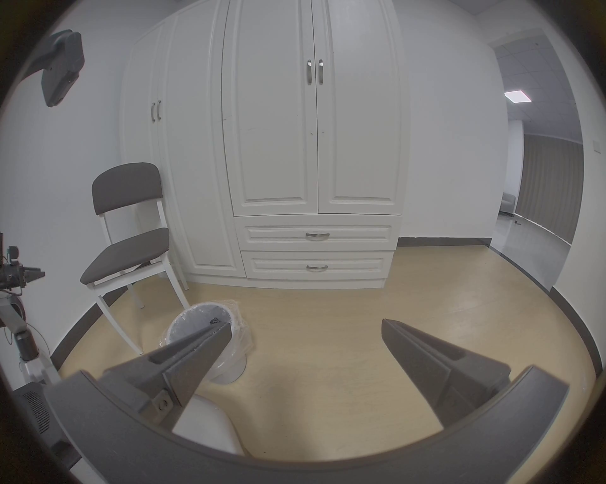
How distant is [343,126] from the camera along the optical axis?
0.554 meters

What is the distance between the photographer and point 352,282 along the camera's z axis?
0.883 metres

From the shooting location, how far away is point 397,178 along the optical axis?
62.4cm

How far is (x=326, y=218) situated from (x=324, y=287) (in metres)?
0.408

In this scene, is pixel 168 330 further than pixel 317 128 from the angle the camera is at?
No

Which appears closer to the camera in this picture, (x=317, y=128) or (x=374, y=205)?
(x=317, y=128)

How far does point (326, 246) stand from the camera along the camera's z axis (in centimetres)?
78.0

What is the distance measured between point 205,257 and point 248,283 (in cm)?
29.5

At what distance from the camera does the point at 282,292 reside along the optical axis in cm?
90.9

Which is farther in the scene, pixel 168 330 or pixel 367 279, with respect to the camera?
pixel 367 279

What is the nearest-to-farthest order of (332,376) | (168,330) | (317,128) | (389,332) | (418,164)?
(389,332), (168,330), (332,376), (317,128), (418,164)

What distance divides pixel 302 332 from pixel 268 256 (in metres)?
0.405

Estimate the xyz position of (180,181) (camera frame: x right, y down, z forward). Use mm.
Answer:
(-616, -309, 674)

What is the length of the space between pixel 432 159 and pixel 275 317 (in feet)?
5.024

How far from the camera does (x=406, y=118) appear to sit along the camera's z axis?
1.654 ft

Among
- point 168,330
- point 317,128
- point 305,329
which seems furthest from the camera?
point 305,329

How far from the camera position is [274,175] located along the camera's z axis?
0.658 m

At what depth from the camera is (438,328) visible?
59.1cm

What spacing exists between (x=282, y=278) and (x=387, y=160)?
77.4cm

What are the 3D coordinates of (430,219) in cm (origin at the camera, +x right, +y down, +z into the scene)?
(110.4, -20.1, 119.7)

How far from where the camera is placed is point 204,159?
0.629 m

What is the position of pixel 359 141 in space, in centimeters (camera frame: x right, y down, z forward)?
(22.5, -40.7, 57.4)

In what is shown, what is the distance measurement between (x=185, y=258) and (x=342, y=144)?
3.444 ft
